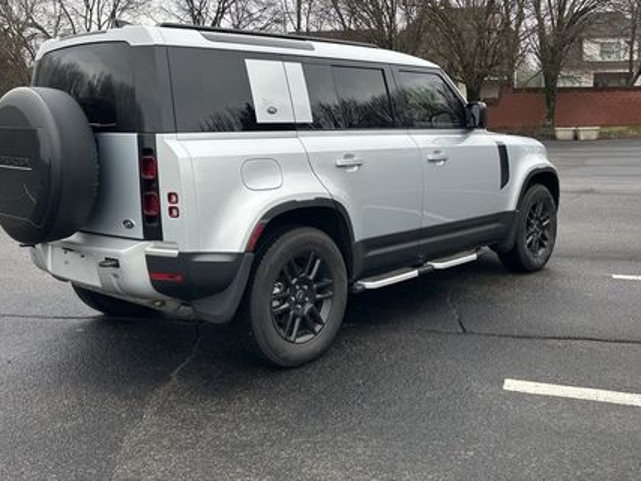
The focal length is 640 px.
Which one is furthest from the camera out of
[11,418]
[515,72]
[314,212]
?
[515,72]

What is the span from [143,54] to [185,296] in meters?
1.38

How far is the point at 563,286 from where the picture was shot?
5.96 m

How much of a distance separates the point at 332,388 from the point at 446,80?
301 cm

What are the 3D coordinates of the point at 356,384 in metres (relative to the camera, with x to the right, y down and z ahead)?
(0.22, 0.86, 3.94)

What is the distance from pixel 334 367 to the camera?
13.7ft

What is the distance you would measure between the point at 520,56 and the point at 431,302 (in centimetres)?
2813

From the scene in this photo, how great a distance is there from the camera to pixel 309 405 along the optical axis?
3.68 meters

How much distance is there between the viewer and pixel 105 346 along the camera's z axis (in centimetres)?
462

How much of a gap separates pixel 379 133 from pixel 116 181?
195cm

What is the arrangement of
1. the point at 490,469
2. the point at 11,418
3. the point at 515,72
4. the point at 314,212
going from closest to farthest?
the point at 490,469, the point at 11,418, the point at 314,212, the point at 515,72

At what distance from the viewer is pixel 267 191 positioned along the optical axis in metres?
3.81

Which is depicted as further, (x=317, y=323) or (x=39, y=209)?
(x=317, y=323)

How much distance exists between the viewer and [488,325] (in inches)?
193

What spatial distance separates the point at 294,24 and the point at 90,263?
136 ft

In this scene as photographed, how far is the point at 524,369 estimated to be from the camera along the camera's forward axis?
4.09m

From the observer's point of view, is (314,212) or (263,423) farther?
(314,212)

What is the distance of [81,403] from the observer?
3744mm

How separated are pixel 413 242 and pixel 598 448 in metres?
2.12

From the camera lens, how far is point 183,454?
3.19m

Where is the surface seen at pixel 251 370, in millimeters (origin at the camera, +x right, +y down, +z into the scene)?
(-438, 819, 4149)

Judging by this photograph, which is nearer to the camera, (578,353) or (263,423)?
(263,423)

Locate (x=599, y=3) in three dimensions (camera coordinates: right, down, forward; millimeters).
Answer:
(12742, -10784, 28599)
